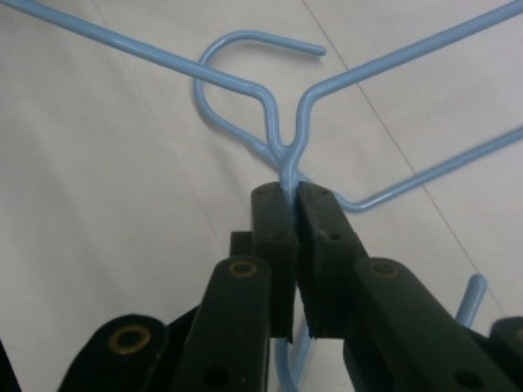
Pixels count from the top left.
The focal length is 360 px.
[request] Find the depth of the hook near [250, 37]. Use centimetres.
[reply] About 17.1cm.
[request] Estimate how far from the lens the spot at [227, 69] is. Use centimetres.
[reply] About 17.1cm.
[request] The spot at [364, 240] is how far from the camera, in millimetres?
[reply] About 158mm.
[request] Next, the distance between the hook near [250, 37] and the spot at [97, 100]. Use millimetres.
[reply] About 81mm.
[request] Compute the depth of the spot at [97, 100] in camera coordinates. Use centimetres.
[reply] About 17.2cm.
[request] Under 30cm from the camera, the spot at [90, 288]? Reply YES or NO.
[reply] YES.
